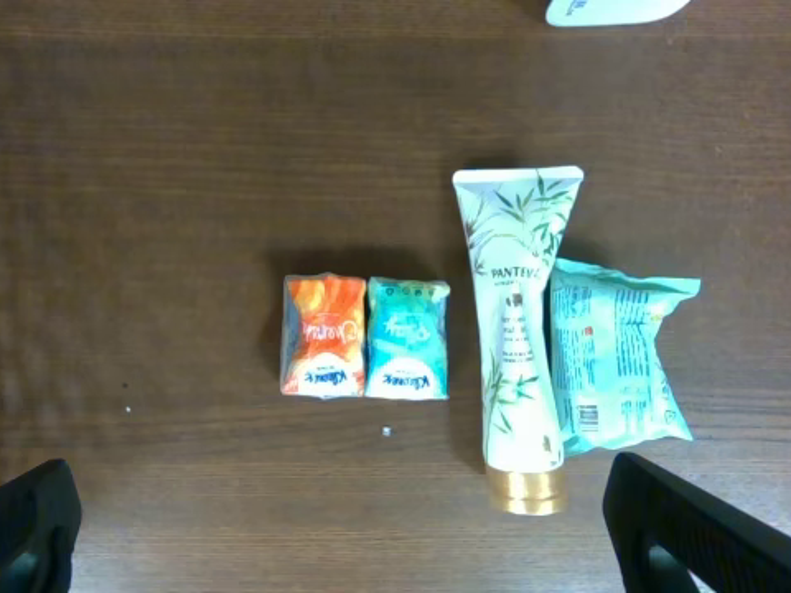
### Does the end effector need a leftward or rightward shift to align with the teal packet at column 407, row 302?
Right.

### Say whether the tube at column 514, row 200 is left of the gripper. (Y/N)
N.

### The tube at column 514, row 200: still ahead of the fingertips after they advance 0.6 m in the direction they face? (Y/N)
N.

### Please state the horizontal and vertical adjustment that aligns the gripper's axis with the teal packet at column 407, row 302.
Right 0.037 m; down 0.073 m.

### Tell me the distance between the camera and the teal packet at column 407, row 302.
0.325 m.

